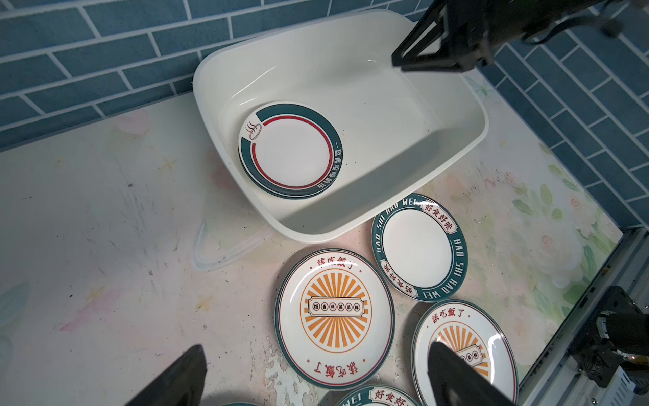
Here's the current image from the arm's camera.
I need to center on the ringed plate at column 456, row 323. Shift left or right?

right

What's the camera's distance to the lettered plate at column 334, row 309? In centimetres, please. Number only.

34.5

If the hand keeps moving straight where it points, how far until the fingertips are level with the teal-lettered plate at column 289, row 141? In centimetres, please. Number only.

34.8

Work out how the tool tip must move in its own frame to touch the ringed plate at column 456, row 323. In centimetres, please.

right by 22.8 / down by 22.8 / forward by 19.5

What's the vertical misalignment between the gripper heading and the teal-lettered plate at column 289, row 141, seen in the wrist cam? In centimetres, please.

up by 1.6

